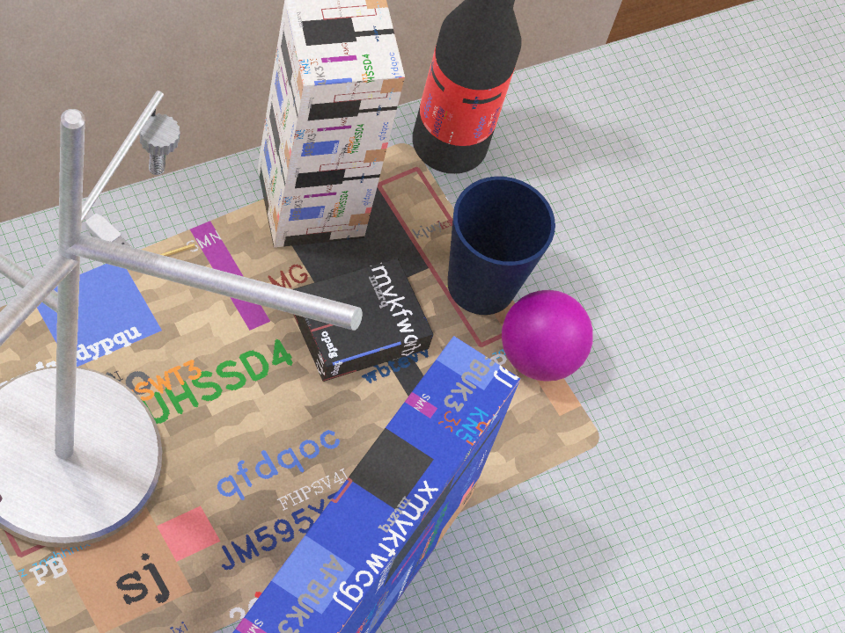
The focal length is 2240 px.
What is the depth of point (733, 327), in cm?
169.7
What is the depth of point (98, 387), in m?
1.578
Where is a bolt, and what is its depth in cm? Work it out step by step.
Location: (159, 141)
Edge pixels: (140, 133), (173, 151)
Size in pixels = sqrt((173 - 140)**2 + (151 - 133)**2) = 38 px
True size ~ 2.2 cm
Distance = focal length * true size / size in pixels = 2240 * 2.2 / 38 = 129.7 cm
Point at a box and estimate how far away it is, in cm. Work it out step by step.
Location: (380, 326)
Edge pixels: (347, 273), (376, 364)
Size in pixels = sqrt((376 - 347)**2 + (364 - 273)**2) = 96 px
True size ~ 7.2 cm
Distance = focal length * true size / size in pixels = 2240 * 7.2 / 96 = 168.0 cm
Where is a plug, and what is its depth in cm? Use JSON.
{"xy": [104, 229], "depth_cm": 164.6}
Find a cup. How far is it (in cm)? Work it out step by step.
Location: (496, 234)
Edge pixels: (450, 242), (546, 250)
Size in pixels = sqrt((546 - 450)**2 + (250 - 242)**2) = 96 px
True size ~ 7.1 cm
Distance = focal length * true size / size in pixels = 2240 * 7.1 / 96 = 165.7 cm
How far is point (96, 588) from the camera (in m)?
1.521
